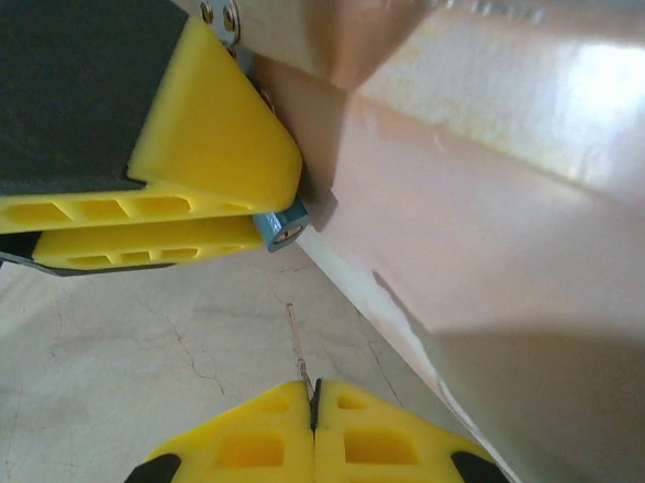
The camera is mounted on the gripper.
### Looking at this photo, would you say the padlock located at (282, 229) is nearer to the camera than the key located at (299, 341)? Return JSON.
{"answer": true}

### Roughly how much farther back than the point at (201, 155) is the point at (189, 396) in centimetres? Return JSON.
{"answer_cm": 13.4}

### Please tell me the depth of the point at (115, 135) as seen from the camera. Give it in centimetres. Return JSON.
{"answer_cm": 6.9}

